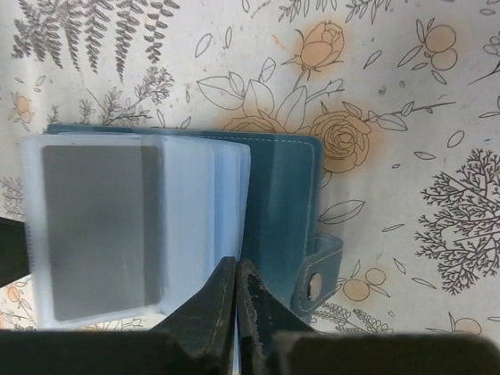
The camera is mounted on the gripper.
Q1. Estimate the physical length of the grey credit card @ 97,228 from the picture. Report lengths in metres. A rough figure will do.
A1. Approximately 0.08 metres.

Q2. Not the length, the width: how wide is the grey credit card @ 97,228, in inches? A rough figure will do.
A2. That'd be about 2 inches.

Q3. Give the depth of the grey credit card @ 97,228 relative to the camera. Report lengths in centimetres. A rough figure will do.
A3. That's 18 centimetres.

